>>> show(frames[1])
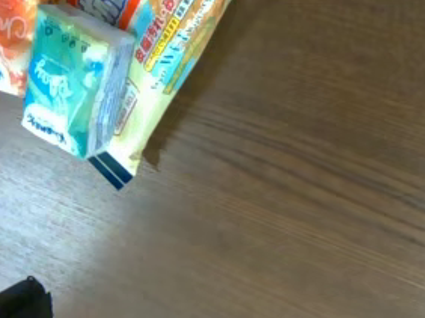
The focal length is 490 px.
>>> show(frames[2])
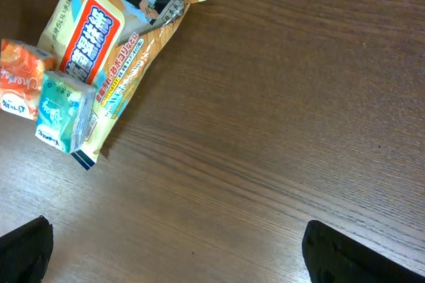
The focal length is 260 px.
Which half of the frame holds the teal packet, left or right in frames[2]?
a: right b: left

b

